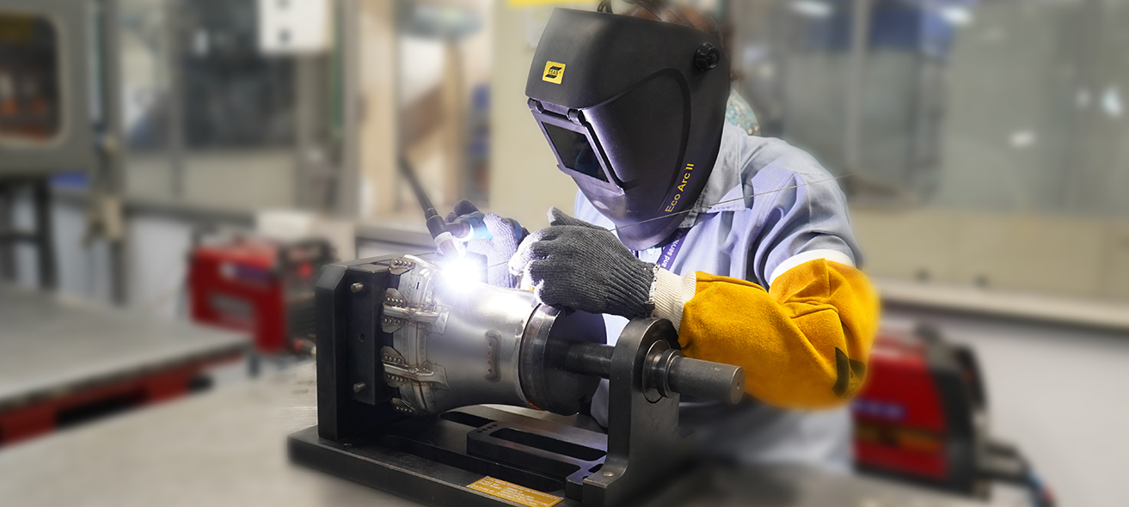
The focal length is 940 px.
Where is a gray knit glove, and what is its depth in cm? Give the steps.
Location: (584, 269)
Opposite edges: (522, 243), (649, 295)
Size in pixels = sqrt((649 - 522)**2 + (295 - 243)**2) = 137 px
Actual size ~ 17.8 cm
Distance from the camera = focal length * actual size / size in pixels = 940 * 17.8 / 137 = 122.1 cm
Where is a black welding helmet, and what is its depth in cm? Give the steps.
Location: (631, 115)
Opposite edges: (591, 14), (674, 229)
Size in pixels = sqrt((674 - 591)**2 + (229 - 14)**2) = 230 px
Actual size ~ 29.5 cm
Distance from the camera = focal length * actual size / size in pixels = 940 * 29.5 / 230 = 120.6 cm
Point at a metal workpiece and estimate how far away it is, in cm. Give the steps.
Location: (512, 351)
Opposite edges: (350, 286), (739, 387)
Size in pixels = sqrt((739 - 350)**2 + (387 - 286)**2) = 402 px
Actual size ~ 57.0 cm
Distance from the camera = focal length * actual size / size in pixels = 940 * 57.0 / 402 = 133.3 cm
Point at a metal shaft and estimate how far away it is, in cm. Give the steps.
Location: (663, 371)
Opposite edges: (563, 353), (742, 385)
Size in pixels = sqrt((742 - 563)**2 + (385 - 353)**2) = 182 px
Actual size ~ 23.0 cm
Distance from the camera = focal length * actual size / size in pixels = 940 * 23.0 / 182 = 118.8 cm
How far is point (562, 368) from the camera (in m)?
1.31
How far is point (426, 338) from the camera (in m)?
1.37
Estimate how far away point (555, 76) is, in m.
1.21
